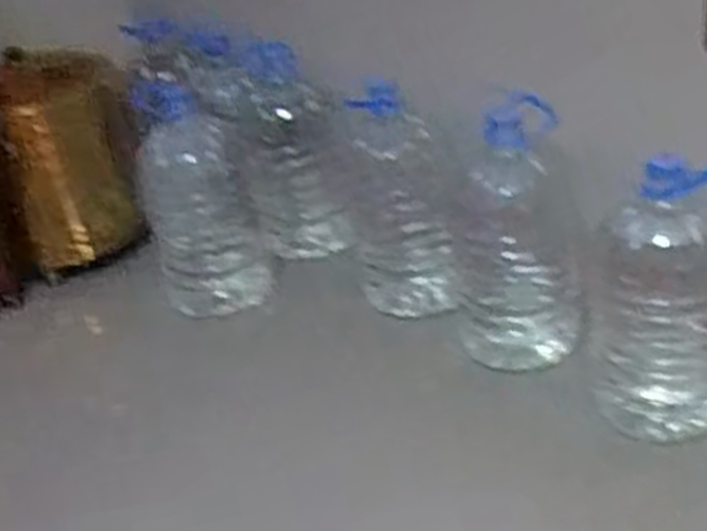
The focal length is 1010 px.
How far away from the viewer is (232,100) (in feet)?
8.083

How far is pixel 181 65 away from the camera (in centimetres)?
241.6

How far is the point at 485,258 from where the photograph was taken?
184.0cm

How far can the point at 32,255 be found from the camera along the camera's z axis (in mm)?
2418

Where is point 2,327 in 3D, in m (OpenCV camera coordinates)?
(-0.785, 0.138, 2.360)

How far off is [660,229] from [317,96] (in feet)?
3.023

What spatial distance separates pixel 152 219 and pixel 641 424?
1.165 meters

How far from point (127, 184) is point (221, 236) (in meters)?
0.239

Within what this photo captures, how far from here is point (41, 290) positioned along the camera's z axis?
236.3cm

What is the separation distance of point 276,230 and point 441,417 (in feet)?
1.826

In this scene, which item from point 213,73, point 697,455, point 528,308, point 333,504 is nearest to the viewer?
point 697,455

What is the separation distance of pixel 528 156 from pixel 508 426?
525mm

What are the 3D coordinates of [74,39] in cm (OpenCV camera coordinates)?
(-66.6, -54.2, 247.4)

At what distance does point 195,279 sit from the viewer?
2.288 metres

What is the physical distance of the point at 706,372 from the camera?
158.1cm

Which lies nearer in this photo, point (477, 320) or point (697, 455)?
point (697, 455)

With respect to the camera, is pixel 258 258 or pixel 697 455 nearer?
pixel 697 455

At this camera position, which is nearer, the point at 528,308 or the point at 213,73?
the point at 528,308

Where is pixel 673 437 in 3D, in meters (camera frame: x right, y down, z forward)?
(0.526, 0.284, 1.637)

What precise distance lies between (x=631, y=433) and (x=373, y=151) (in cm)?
75.7

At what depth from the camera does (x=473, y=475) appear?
196.4 cm

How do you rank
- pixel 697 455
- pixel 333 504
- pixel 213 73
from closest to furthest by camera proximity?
1. pixel 697 455
2. pixel 333 504
3. pixel 213 73

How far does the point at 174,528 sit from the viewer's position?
2208mm
